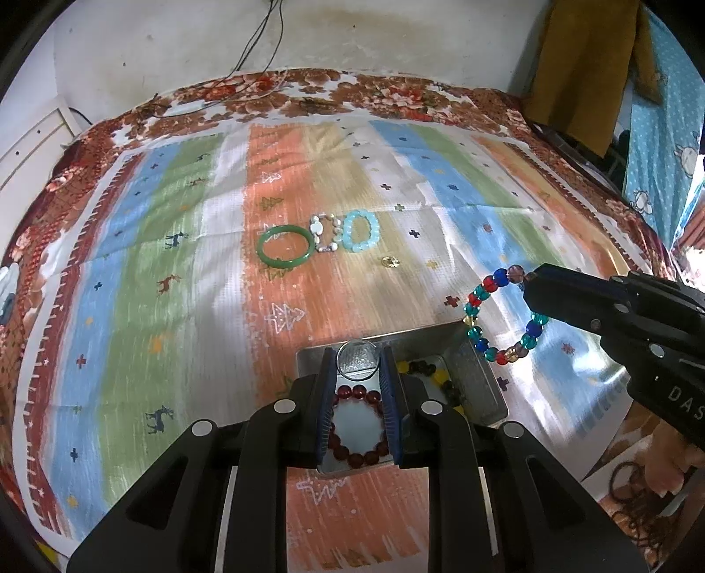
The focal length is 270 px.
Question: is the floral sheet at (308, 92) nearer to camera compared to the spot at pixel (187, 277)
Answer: no

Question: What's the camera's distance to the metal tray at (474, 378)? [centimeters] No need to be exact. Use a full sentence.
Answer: The distance from the camera to the metal tray at (474, 378) is 20 centimeters.

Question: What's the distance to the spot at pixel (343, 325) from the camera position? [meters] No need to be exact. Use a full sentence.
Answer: Measured from the camera, the spot at pixel (343, 325) is 0.27 meters away.

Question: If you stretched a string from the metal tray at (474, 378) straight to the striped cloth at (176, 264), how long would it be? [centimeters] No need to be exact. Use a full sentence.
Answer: Measured in 3D, the distance from the metal tray at (474, 378) to the striped cloth at (176, 264) is 35 centimeters.

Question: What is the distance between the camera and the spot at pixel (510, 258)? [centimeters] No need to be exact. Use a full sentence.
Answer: From the lens, the spot at pixel (510, 258) is about 38 centimeters away.

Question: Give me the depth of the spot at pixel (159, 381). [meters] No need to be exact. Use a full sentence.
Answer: Measured from the camera, the spot at pixel (159, 381) is 0.20 meters away.

